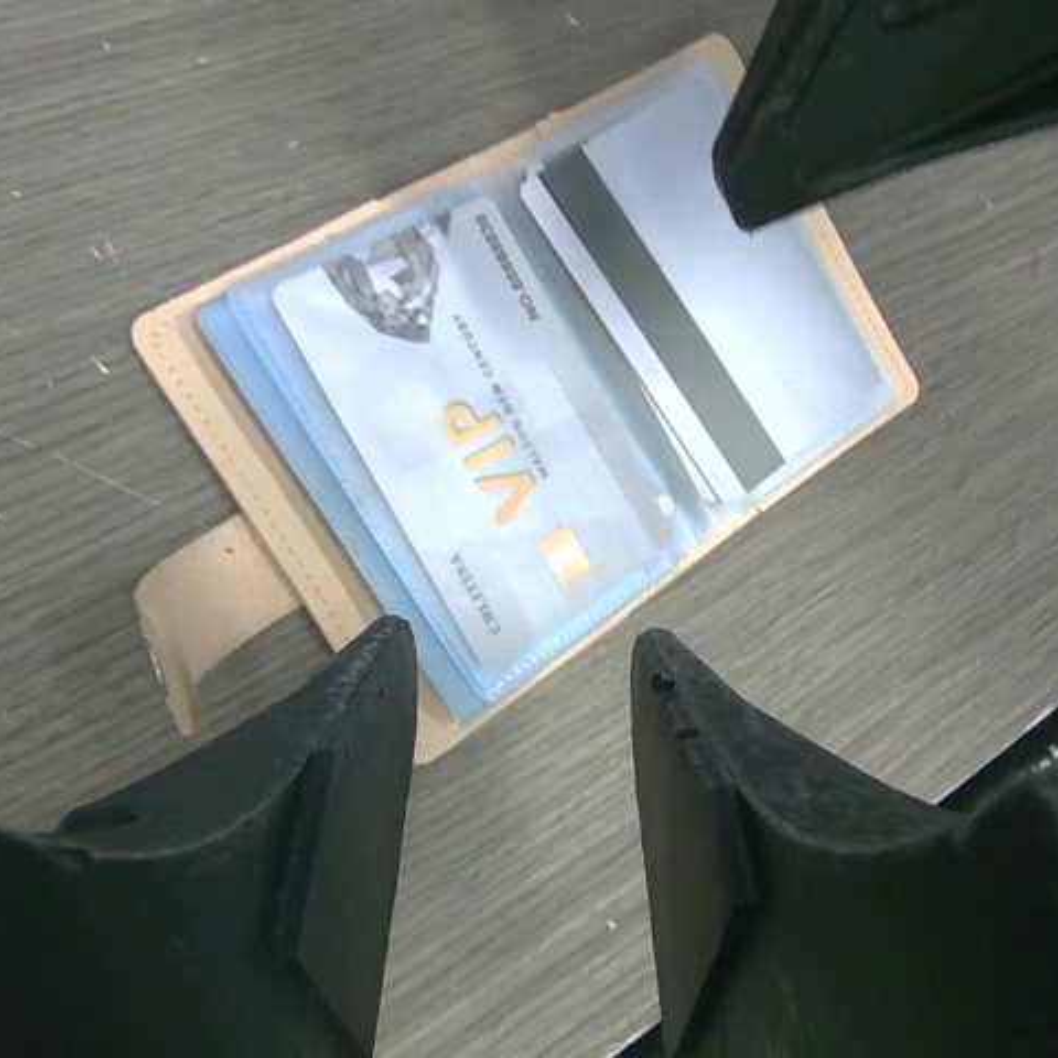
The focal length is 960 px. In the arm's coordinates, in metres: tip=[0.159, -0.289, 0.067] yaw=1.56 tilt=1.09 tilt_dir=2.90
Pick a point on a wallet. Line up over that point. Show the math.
Wallet: at (505, 391)
Spot straight below the gripper: (440, 658)
Offset right in the picture ≈ 0.013 m
Offset up in the picture ≈ 0.056 m
Picture right, in the arm's axes = (cos(yaw), sin(yaw)) = (cos(1.56), sin(1.56)) = (0.011, 1.000)
Picture up, in the arm's axes = (-sin(yaw), cos(yaw)) = (-1.000, 0.011)
Move = offset right * picture right + offset up * picture up = 0.013 * (0.011, 1.000) + 0.056 * (-1.000, 0.011) = (-0.056, 0.014) m
Target = tip + move = (0.159, -0.289) + (-0.056, 0.014) = (0.103, -0.275) m
Distance to move = sqrt((-0.056)^2 + 0.014^2) = 0.058 m
Lined up before the move (within 0.02 m)? 0.058 >= 0.02, so no
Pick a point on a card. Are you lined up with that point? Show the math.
Card: at (441, 351)
Spot straight below the gripper: (440, 658)
Offset right in the picture ≈ -0.001 m
Offset up in the picture ≈ 0.063 m
Picture right, in the arm's axes = (cos(yaw), sin(yaw)) = (cos(1.56), sin(1.56)) = (0.011, 1.000)
Picture up, in the arm's axes = (-sin(yaw), cos(yaw)) = (-1.000, 0.011)
Move = offset right * picture right + offset up * picture up = -0.001 * (0.011, 1.000) + 0.063 * (-1.000, 0.011) = (-0.063, 0.000) m
Target = tip + move = (0.159, -0.289) + (-0.063, 0.000) = (0.096, -0.289) m
Distance to move = sqrt((-0.063)^2 + 0.000^2) = 0.063 m
Lined up (within 0.02 m)? 0.063 >= 0.02, so no
